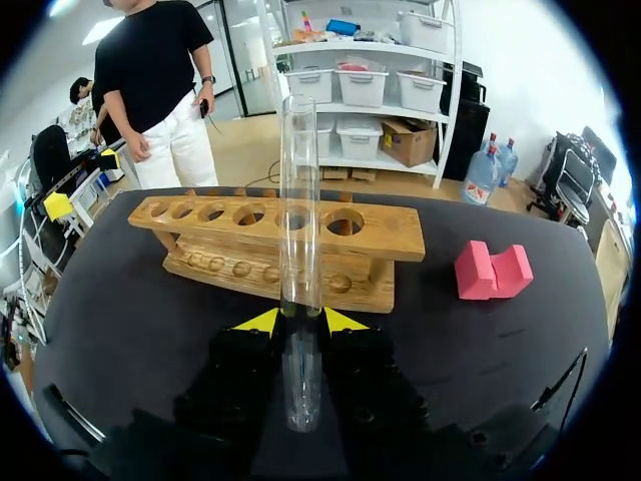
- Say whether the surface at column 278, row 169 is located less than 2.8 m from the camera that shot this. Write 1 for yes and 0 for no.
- 1
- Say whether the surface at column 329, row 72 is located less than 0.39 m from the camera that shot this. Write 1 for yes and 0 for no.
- 0
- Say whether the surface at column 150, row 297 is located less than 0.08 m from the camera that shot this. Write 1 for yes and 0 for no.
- 0
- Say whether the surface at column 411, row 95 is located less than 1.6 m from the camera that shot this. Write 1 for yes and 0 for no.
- 1
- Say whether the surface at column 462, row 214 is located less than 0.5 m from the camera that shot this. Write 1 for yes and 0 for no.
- 1
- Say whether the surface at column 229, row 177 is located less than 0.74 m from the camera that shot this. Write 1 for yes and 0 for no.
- 0
